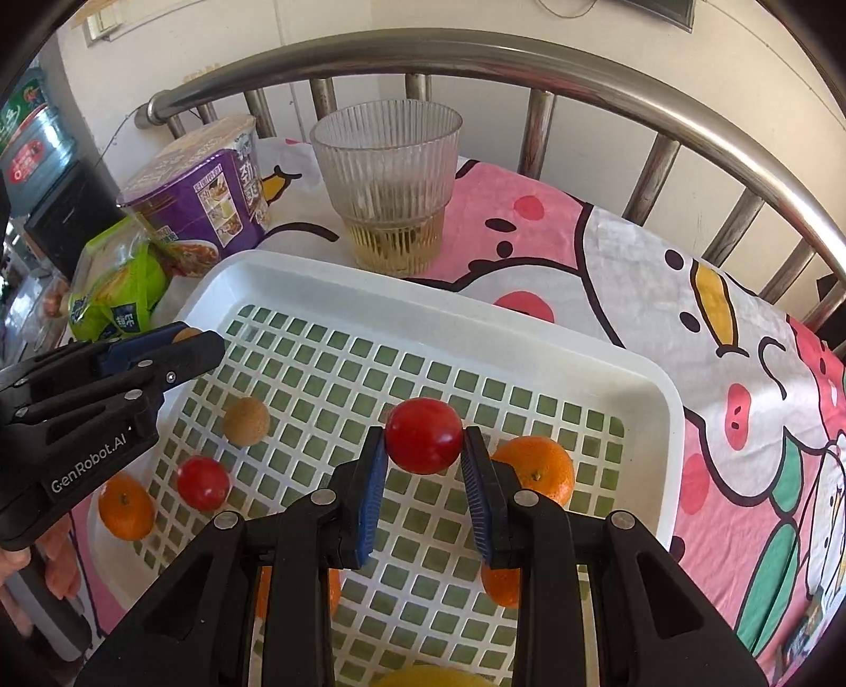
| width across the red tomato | 28 millimeters |
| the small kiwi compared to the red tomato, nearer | the red tomato |
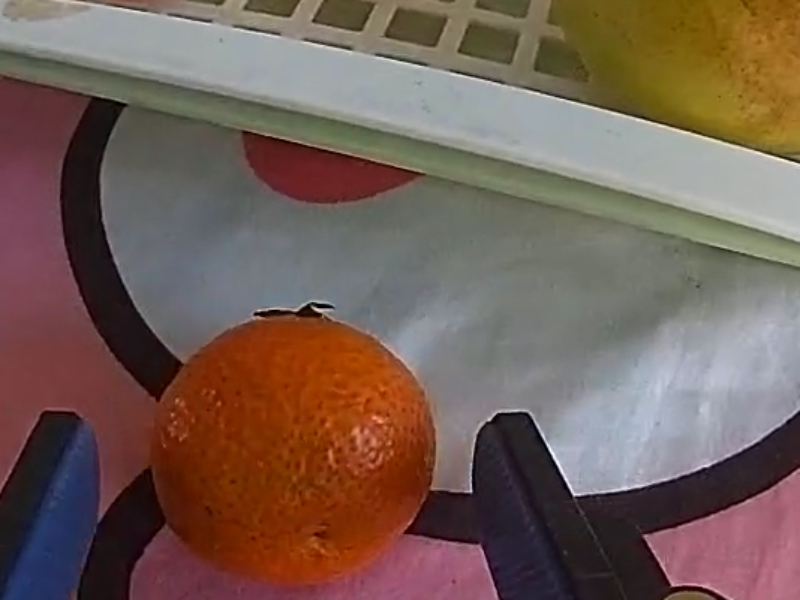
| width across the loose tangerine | 38 millimeters |
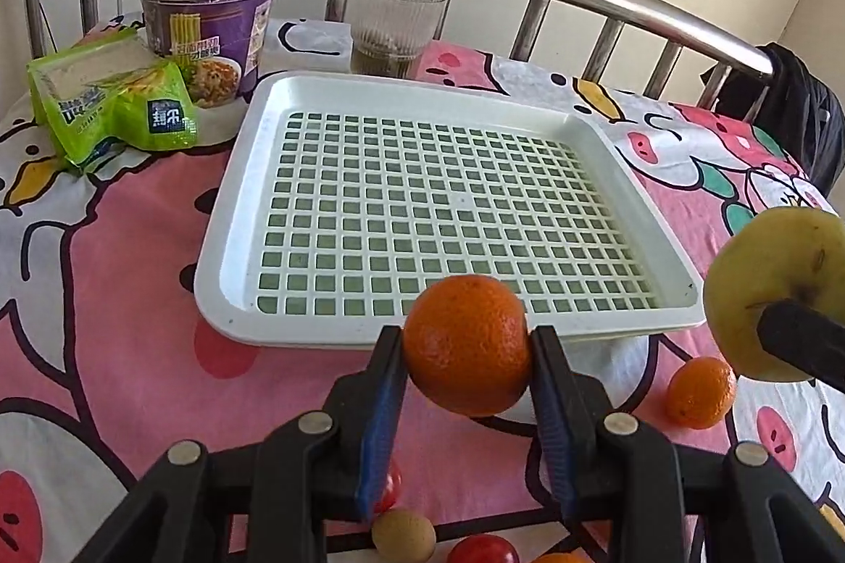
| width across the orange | 31 millimeters |
